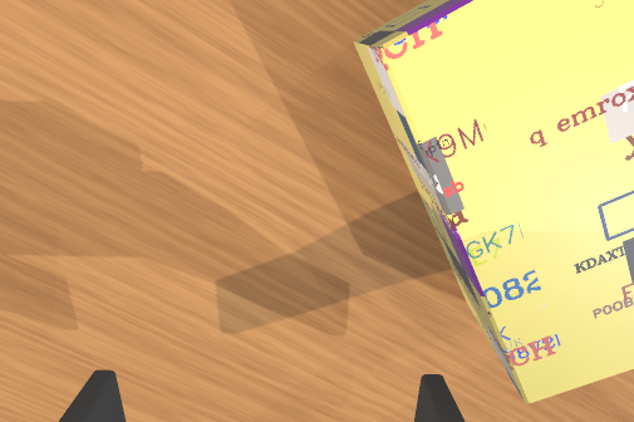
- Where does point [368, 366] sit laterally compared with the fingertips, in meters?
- Roughly 0.037 m to the right.
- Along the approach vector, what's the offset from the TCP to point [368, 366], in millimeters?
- Approximately 33 mm.
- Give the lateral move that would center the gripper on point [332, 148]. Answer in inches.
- Best guess: 0.8 in to the right.
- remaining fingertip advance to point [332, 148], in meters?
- 0.032 m along the approach axis.
